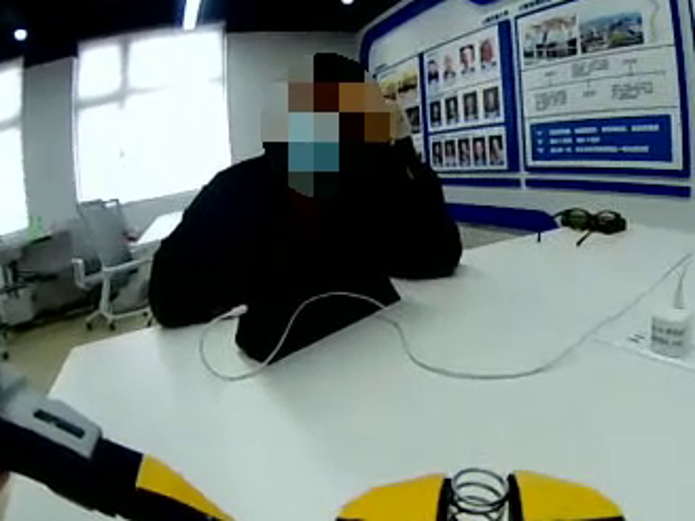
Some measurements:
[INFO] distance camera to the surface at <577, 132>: 227 cm
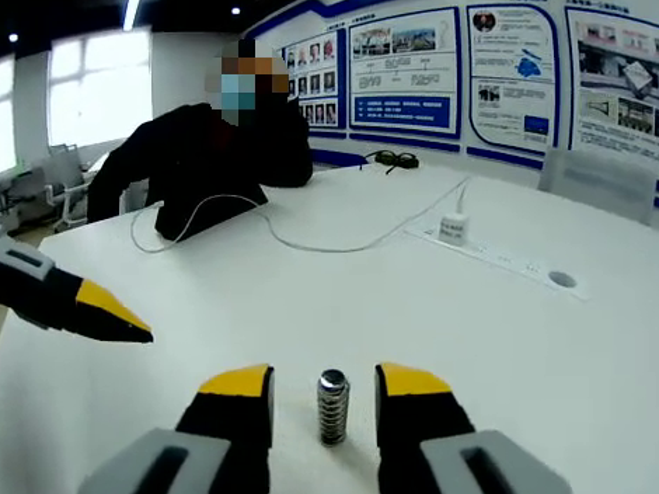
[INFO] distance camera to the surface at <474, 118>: 182 cm
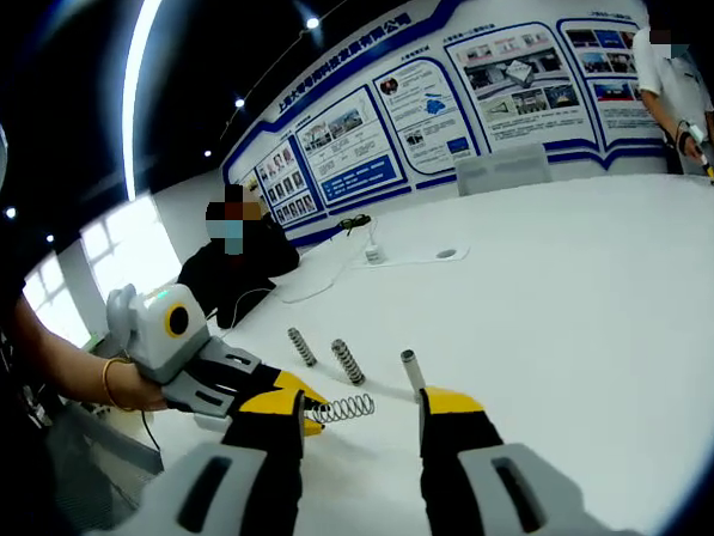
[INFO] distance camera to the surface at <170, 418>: 28 cm
